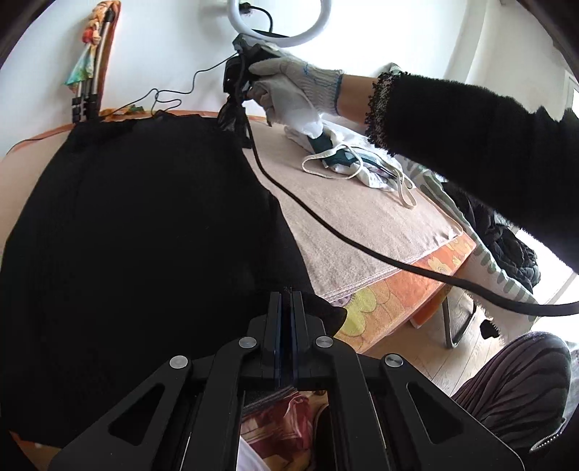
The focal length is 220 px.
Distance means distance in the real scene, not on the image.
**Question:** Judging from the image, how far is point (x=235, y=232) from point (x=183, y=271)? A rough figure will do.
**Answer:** 5 centimeters

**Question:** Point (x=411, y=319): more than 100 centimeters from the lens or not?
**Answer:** No

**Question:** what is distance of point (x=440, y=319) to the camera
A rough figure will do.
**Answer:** 71 centimeters

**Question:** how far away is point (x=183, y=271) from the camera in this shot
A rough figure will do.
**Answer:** 13 centimeters

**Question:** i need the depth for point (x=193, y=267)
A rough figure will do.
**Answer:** 14 centimeters

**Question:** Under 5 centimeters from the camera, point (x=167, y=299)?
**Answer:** No

